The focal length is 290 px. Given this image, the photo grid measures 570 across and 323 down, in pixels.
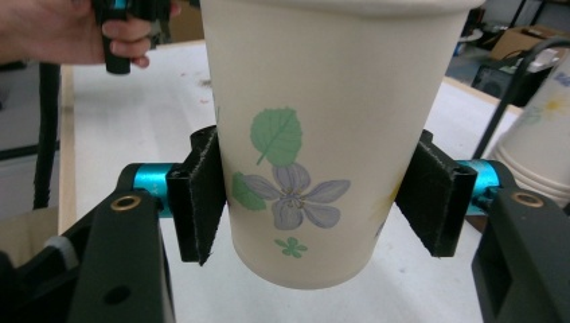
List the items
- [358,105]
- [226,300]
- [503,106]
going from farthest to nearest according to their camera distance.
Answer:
[503,106], [226,300], [358,105]

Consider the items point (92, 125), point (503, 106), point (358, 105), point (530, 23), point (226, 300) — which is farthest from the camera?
point (530, 23)

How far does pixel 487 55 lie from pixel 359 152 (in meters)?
3.356

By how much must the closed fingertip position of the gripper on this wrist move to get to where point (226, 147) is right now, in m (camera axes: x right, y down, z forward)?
(-0.025, -0.010, -0.031)

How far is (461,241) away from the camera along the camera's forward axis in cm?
22.2

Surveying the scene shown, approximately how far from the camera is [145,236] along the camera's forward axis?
57 millimetres

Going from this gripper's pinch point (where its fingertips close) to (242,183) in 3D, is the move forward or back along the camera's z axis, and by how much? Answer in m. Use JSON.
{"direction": "back", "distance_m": 0.029}

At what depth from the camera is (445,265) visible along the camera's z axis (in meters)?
0.205

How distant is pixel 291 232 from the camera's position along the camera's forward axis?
8.5 cm

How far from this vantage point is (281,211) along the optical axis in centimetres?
8.2

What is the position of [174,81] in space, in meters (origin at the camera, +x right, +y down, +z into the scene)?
(-0.161, -0.116, 0.425)

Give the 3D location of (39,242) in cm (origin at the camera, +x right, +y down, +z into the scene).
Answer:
(-27.0, 9.0, 31.9)

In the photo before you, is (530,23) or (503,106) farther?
(530,23)

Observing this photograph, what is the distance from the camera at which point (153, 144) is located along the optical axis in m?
0.304

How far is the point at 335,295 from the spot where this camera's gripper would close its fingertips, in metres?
0.111

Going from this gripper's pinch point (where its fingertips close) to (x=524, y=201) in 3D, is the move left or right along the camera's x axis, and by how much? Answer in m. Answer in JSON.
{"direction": "right", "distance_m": 0.045}

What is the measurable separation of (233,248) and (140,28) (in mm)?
244

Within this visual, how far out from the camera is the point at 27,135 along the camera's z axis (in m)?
1.322

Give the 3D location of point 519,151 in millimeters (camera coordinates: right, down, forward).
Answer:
(169, -7, 209)

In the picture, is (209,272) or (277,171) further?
(209,272)

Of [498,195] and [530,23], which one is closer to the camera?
[498,195]

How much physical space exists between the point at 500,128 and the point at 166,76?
460 millimetres

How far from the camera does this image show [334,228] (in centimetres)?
8.3

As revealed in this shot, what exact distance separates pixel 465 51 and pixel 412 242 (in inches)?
126.13

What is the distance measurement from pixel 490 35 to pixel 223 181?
3323mm

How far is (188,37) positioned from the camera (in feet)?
6.181

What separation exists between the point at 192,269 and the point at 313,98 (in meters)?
0.174
